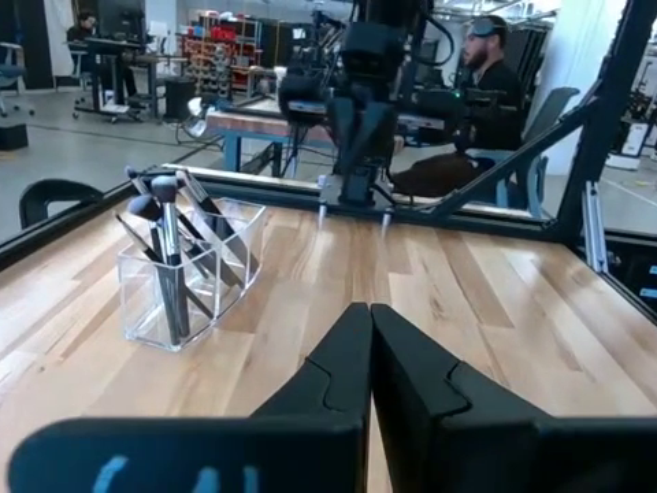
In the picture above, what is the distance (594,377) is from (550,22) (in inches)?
166.05

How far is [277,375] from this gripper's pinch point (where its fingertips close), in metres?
0.267

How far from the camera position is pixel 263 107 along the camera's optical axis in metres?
2.014

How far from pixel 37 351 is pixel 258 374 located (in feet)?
0.574

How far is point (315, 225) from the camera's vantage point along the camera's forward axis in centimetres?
69.4

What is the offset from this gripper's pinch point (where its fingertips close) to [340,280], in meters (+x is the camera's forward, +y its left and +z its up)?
(0.420, -0.002, -0.020)

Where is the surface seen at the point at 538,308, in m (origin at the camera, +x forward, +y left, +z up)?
(0.519, -0.249, -0.074)

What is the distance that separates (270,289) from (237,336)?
0.311 ft

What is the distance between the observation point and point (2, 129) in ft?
11.493

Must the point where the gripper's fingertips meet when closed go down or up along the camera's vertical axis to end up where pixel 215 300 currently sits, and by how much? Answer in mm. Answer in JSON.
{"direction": "down", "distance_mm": 32}

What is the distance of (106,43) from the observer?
431.3cm

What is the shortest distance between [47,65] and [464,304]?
5.416m

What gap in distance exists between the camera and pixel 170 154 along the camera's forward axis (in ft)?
13.173

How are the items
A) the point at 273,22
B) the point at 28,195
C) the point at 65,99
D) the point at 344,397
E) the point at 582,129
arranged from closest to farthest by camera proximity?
the point at 344,397
the point at 28,195
the point at 582,129
the point at 273,22
the point at 65,99

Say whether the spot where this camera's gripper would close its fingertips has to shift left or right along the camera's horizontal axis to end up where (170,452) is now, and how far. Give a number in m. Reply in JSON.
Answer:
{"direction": "left", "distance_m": 0.024}

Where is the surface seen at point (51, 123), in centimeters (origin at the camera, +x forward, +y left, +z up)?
(446.9, 278.5, 123.2)

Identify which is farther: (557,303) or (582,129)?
(582,129)

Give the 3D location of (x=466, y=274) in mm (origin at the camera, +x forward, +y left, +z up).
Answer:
(590, -184, -37)

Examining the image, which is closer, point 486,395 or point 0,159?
point 486,395

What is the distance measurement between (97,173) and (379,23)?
3.364 metres

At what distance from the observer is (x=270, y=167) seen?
2.578 metres

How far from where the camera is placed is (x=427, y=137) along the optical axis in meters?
0.484

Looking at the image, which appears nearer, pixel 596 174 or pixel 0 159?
pixel 596 174

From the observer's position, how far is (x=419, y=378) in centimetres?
6.9

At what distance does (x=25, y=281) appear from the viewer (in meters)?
0.443

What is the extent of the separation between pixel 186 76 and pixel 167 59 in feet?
0.790

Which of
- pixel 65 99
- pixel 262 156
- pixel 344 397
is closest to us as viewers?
pixel 344 397
